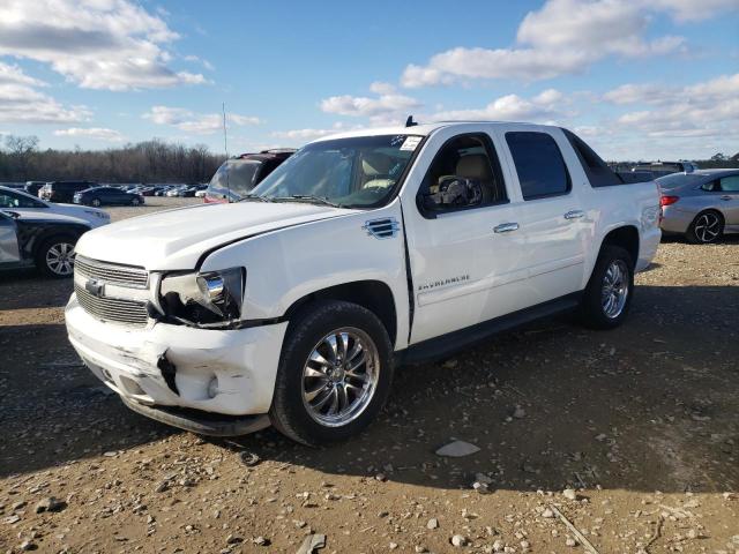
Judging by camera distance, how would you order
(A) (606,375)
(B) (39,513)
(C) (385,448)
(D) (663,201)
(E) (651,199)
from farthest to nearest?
(D) (663,201), (E) (651,199), (A) (606,375), (C) (385,448), (B) (39,513)

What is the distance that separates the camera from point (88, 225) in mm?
9109

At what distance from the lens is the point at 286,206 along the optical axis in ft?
12.2

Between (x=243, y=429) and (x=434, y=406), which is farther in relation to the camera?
(x=434, y=406)

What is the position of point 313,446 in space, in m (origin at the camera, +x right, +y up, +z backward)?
(-0.33, -0.99, -3.20)

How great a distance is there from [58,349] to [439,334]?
3.72m

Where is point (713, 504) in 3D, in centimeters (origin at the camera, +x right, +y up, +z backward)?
(171, -114, -273)

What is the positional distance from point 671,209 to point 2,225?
1221 centimetres

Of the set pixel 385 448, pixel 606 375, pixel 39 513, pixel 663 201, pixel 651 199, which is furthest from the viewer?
pixel 663 201

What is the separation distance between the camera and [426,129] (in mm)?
3980

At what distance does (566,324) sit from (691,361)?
1.25m

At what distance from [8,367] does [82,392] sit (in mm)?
1111

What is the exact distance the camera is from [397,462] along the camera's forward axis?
3141mm

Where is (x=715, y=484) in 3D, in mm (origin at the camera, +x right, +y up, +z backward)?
(1835, -1100, -2910)

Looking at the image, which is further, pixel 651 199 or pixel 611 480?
pixel 651 199

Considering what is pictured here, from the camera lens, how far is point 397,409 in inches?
150

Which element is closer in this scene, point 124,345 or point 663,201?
point 124,345

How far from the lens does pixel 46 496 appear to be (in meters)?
2.86

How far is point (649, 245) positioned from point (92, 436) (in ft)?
17.7

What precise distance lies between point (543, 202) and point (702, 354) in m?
2.06

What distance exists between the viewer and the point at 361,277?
3.22m

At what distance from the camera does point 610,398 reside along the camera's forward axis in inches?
156

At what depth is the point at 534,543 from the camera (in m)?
2.47
